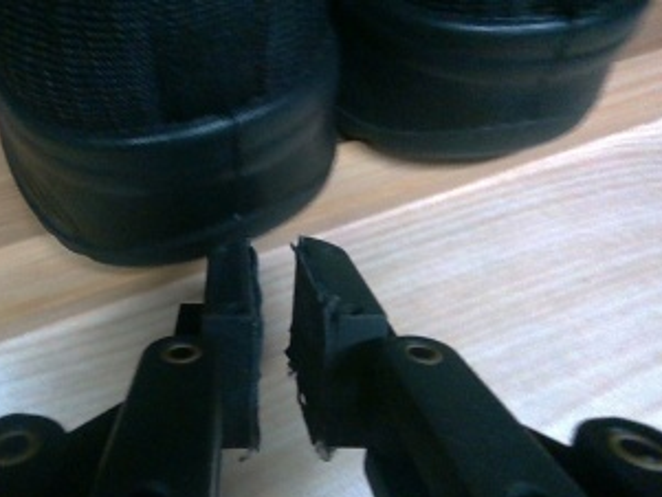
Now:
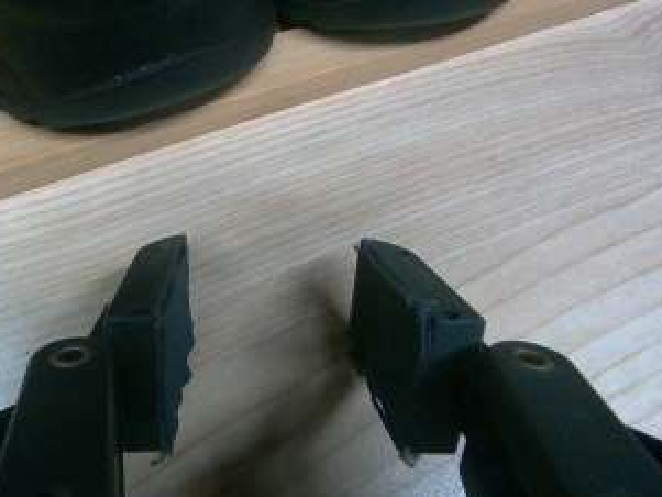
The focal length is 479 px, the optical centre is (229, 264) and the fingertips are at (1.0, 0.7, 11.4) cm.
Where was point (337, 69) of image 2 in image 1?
[394, 191]
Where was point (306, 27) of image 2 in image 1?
[364, 142]
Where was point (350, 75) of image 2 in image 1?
[406, 194]
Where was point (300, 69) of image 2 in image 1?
[356, 192]
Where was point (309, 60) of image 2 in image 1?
[365, 182]
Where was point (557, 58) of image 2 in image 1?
[618, 173]
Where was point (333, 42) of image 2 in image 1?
[390, 161]
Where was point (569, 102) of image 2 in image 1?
[630, 227]
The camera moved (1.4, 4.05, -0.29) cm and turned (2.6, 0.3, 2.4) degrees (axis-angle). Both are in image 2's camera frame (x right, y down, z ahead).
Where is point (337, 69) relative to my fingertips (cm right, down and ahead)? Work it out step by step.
Same point in image 1: (394, 191)
Lens distortion: small
Corrected for the turn = (394, 191) rotated by (-2.6, -0.3, -2.4) degrees = (387, 206)
Shift in y = 206 - 69 = 137 px
Pixels from centre = 206 - 264 = -58 px
Depth = (focal length × move down - pixels from centre × move ahead) / shift = (479 × 4.05 - (-58) × (-0.29)) / 137 = (1939.95 - 16.82) / 137 = 1923.13 / 137 = 14.0 cm
Right of the camera = (x - centre x) × depth / focal length = (337 - 229) × 14.0 / 479 = 3.2 cm
Down from the camera = (y - centre y) × depth / focal length = (69 - 264) × 14.0 / 479 = -5.7 cm
Offset = (right, down, depth) - fingertips = (3.2, -5.7, 14.0) - (1.0, 0.7, 11.4) = (2.2, -6.4, 2.6) cm
Between the fingers? no
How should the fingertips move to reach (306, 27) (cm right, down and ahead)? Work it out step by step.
Same point in image 1: (364, 142)
Lens distortion: small
Corrected for the turn = (364, 142) rotated by (-2.6, -0.3, -2.4) degrees = (355, 160)
Shift in y = 160 - 27 = 133 px
Pixels from centre = 160 - 264 = -104 px
Depth = (focal length × move down - pixels from centre × move ahead) / shift = (479 × 4.05 - (-104) × (-0.29)) / 133 = (1939.95 - 30.16) / 133 = 1909.79 / 133 = 14.4 cm
Right of the camera = (x - centre x) × depth / focal length = (306 - 229) × 14.4 / 479 = 2.3 cm
Down from the camera = (y - centre y) × depth / focal length = (27 - 264) × 14.4 / 479 = -7.1 cm
Offset = (right, down, depth) - fingertips = (2.3, -7.1, 14.4) - (1.0, 0.7, 11.4) = (1.3, -7.8, 3.0) cm
Between the fingers? no
